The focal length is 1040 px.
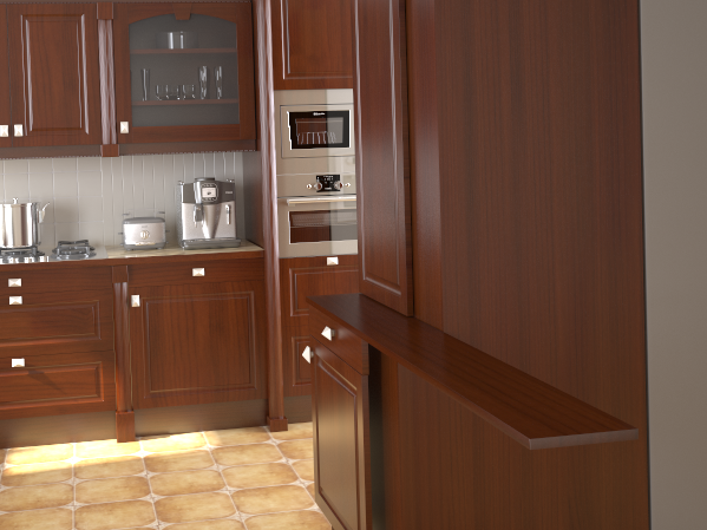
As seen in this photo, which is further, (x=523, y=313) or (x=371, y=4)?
(x=371, y=4)

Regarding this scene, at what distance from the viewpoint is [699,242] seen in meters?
2.89

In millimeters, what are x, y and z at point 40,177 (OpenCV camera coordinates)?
(-1520, -422, 4975)

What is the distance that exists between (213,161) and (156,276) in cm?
83

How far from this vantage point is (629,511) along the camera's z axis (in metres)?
2.92

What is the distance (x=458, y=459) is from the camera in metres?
2.77

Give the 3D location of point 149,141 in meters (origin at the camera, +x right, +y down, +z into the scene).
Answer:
(-0.92, -0.56, 4.64)

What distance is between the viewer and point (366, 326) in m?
2.82

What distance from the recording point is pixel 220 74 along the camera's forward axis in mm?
4698

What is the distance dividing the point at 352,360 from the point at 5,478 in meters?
1.94

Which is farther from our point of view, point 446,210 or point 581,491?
point 581,491

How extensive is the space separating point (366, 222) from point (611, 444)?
0.97 m

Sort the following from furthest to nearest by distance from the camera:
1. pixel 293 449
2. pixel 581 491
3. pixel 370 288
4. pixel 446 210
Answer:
pixel 293 449 > pixel 370 288 > pixel 581 491 > pixel 446 210

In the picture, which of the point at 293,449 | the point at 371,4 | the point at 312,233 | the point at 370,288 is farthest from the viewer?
the point at 312,233

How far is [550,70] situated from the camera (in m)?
2.72

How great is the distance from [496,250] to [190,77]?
2.37 m

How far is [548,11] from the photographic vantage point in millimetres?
2703

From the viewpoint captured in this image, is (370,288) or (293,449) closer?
(370,288)

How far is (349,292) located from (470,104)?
2.26 m

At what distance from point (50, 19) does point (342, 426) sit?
2.48m

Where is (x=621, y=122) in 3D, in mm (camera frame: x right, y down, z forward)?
(708, -380, 2791)

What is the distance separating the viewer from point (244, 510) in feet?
12.3

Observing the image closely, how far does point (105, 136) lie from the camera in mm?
4568
